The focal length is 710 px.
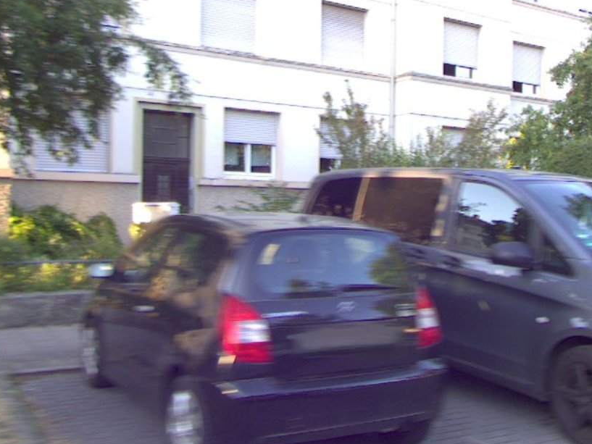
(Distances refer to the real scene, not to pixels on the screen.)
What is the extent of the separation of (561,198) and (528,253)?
1945 mm

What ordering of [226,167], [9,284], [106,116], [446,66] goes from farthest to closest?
[446,66], [226,167], [106,116], [9,284]

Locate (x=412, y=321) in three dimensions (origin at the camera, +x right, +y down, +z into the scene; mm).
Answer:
(707, 581, 4302)

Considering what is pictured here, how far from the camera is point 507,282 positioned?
207 inches

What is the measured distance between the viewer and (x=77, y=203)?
51.6ft

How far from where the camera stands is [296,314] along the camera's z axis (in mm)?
3883

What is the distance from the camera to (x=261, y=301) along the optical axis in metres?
3.85

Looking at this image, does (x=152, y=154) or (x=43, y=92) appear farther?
(x=152, y=154)

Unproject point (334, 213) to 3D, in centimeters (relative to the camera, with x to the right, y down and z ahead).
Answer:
(25, -5, 462)

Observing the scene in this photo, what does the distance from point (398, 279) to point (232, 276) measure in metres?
1.03

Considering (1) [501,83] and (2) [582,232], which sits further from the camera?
(1) [501,83]

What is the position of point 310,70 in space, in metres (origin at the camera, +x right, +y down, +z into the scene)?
(0.40, -3.85, 18.82)

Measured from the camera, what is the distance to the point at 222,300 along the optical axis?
3.85 m

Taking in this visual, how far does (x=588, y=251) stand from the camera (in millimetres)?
4815

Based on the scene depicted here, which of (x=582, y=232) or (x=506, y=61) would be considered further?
(x=506, y=61)

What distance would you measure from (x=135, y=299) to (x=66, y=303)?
468 cm

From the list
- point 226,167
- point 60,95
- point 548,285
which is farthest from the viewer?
point 226,167

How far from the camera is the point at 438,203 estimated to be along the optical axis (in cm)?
607

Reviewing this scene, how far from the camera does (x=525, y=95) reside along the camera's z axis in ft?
76.7

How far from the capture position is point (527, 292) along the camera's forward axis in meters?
5.09

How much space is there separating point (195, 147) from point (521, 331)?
13.0 metres

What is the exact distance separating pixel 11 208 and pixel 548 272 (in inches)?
477

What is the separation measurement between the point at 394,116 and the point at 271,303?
16934 millimetres
